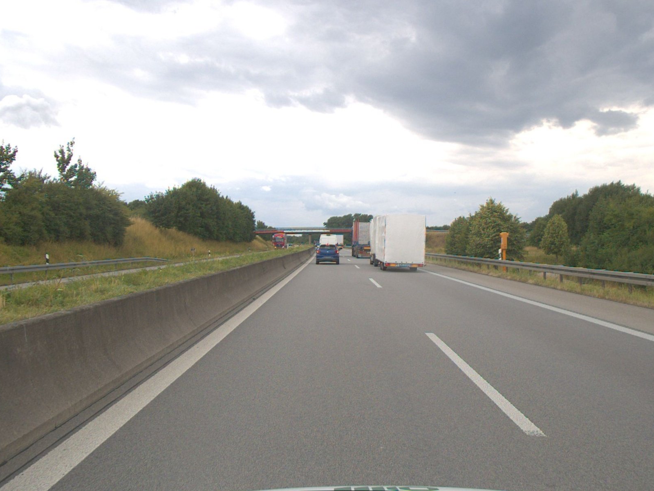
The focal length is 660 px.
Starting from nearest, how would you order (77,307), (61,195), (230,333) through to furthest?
(77,307) → (230,333) → (61,195)

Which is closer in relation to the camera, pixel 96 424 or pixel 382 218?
pixel 96 424

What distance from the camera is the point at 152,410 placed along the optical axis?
239 inches

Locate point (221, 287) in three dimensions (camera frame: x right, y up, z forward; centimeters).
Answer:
(-233, -89, 1473)

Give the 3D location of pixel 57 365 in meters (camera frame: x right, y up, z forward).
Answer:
(-2.42, -1.03, 6.02)

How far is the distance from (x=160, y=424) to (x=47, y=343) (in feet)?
3.91

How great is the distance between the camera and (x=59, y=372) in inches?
235

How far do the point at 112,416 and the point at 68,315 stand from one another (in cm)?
108

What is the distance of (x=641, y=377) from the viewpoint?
25.0ft

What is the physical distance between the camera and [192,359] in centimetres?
871

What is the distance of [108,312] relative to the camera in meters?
7.38

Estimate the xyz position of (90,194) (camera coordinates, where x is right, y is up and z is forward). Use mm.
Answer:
(-21477, 4440, 60710)

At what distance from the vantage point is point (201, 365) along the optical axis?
27.6ft

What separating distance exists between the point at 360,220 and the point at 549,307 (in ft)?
172

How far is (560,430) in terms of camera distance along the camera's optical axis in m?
5.53

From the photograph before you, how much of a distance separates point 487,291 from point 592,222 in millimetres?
45072

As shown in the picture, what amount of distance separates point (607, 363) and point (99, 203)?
6122cm

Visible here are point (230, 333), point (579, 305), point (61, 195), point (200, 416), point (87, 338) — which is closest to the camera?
point (200, 416)

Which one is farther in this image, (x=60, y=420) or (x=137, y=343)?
(x=137, y=343)

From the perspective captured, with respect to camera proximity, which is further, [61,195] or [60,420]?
[61,195]

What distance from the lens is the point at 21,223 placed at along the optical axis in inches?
1856

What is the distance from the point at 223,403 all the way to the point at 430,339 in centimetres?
501

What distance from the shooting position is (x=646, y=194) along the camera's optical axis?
78.4m
